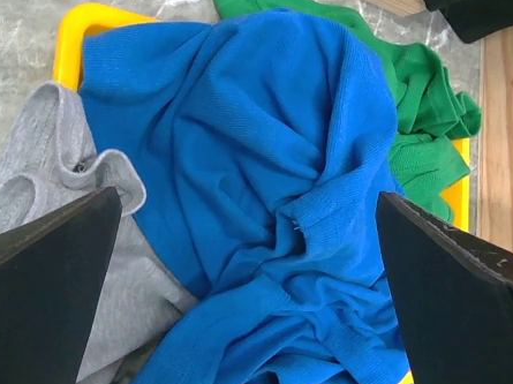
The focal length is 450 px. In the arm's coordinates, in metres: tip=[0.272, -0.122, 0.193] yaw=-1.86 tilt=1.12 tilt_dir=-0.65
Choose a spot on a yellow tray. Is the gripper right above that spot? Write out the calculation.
Yellow tray: at (90, 19)
Where the gripper would land: (140, 198)
Error right in the picture ≈ -0.026 m
Error up in the picture ≈ 0.094 m
Picture right, in the arm's axes = (cos(yaw), sin(yaw)) = (cos(-1.86), sin(-1.86)) = (-0.285, -0.958)
Picture up, in the arm's axes = (-sin(yaw), cos(yaw)) = (0.958, -0.285)
Move = error right · picture right + error up · picture up = -0.026 · (-0.285, -0.958) + 0.094 · (0.958, -0.285) = (0.097, -0.002) m
New position = tip + move = (0.272, -0.122) + (0.097, -0.002) = (0.369, -0.124) m
Length of the move = √(0.097² + (-0.002)²) = 0.097 m
Lined up (within 0.02 m)? 0.097 ≥ 0.02, so no
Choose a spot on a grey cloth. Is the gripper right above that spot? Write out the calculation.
Grey cloth: at (50, 165)
Where the gripper would land: (140, 198)
Error right in the picture ≈ -0.042 m
Error up in the picture ≈ 0.014 m
Picture right, in the arm's axes = (cos(yaw), sin(yaw)) = (cos(-1.86), sin(-1.86)) = (-0.285, -0.958)
Picture up, in the arm's axes = (-sin(yaw), cos(yaw)) = (0.958, -0.285)
Move = error right · picture right + error up · picture up = -0.042 · (-0.285, -0.958) + 0.014 · (0.958, -0.285) = (0.025, 0.036) m
New position = tip + move = (0.272, -0.122) + (0.025, 0.036) = (0.297, -0.086) m
Length of the move = √(0.025² + 0.036²) = 0.044 m
Lined up (within 0.02 m)? 0.044 ≥ 0.02, so no
